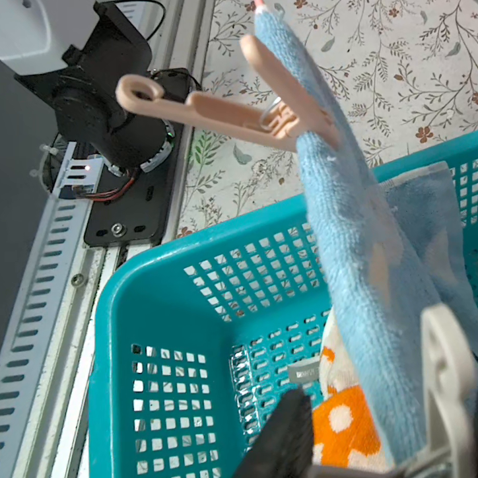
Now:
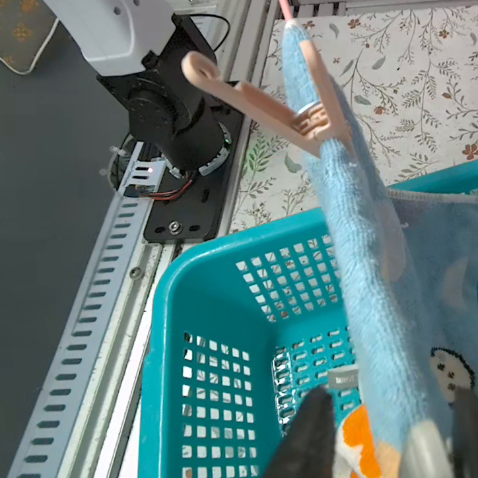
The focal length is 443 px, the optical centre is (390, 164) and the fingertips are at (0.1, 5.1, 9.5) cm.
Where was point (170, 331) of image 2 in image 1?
[116, 347]
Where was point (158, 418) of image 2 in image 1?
[109, 439]
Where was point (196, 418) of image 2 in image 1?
[151, 432]
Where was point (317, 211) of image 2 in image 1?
[275, 207]
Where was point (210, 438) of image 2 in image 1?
[168, 449]
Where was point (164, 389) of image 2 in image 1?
[113, 409]
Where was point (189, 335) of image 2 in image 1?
[138, 347]
